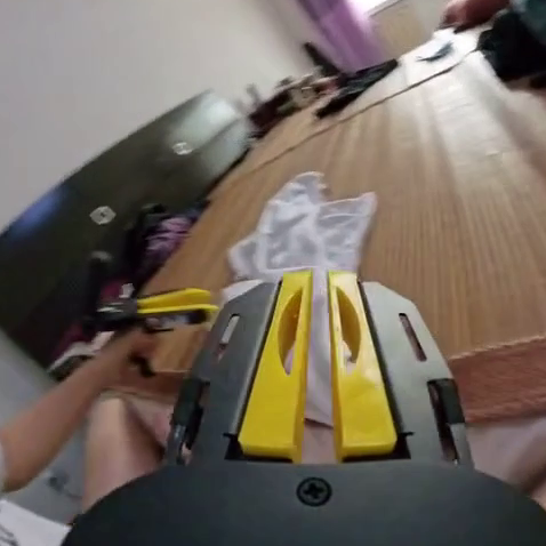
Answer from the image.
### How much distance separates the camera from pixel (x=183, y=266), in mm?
1230 mm

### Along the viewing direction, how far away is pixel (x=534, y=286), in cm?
28.4 cm

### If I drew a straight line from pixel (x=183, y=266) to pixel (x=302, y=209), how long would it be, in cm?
57.2 cm

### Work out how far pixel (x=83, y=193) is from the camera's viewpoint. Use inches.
66.2 in

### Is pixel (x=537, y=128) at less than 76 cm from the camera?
yes

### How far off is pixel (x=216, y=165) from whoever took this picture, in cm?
244.5 cm

